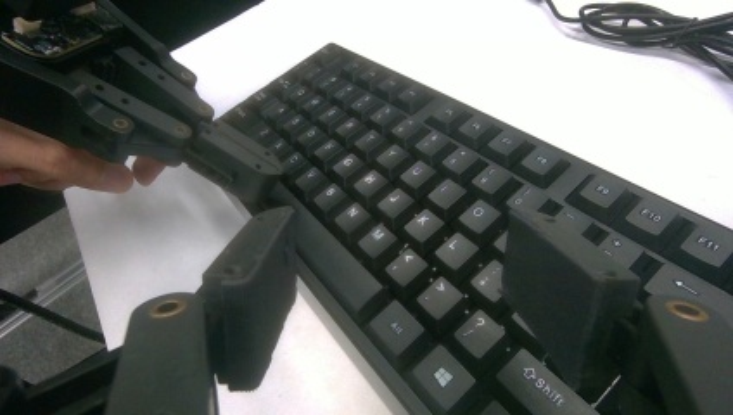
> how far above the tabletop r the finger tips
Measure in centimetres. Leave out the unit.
6.5
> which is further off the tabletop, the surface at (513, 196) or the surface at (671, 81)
surface at (513, 196)
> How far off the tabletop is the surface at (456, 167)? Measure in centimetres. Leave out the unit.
2.2
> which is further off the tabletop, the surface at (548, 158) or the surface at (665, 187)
surface at (548, 158)
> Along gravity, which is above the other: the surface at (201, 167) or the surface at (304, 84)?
surface at (201, 167)
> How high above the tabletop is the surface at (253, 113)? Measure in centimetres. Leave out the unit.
1.9
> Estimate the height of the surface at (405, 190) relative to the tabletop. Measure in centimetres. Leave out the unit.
1.7
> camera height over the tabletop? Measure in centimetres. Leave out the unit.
15.7
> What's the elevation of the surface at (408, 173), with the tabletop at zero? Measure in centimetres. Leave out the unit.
2.2
